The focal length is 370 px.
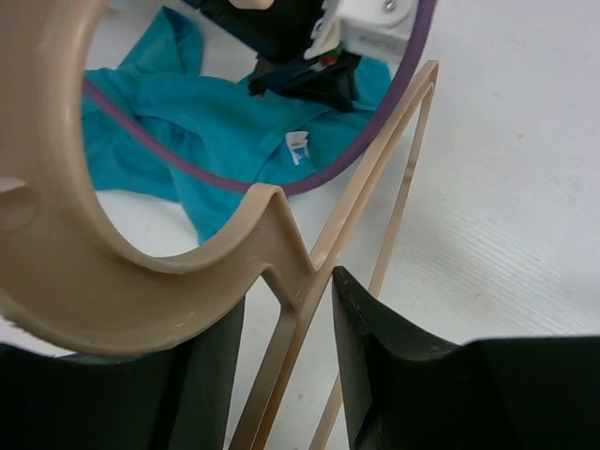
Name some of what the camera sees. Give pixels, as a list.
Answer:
- hanger (131, 281)

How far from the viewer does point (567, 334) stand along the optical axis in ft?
0.920

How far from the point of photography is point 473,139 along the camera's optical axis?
333 millimetres

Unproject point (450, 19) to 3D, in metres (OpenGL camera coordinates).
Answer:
(0.149, 0.209, -0.367)

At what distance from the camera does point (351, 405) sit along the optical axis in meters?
0.086

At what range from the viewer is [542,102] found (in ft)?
1.072

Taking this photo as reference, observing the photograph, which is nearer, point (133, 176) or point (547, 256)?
point (547, 256)

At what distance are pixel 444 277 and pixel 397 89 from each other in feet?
0.605

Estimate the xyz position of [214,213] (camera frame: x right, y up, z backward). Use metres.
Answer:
(-0.081, 0.013, -0.344)

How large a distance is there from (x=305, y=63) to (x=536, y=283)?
24.5 centimetres

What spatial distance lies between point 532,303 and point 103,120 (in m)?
0.453

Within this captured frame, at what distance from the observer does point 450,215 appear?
0.322 m

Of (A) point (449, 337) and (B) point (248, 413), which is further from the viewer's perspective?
(A) point (449, 337)

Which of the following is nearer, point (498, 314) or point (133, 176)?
point (498, 314)

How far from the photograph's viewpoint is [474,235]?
0.313m

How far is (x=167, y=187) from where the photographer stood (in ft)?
1.200

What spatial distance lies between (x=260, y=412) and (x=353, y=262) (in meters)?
0.232

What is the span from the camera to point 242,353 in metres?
0.335
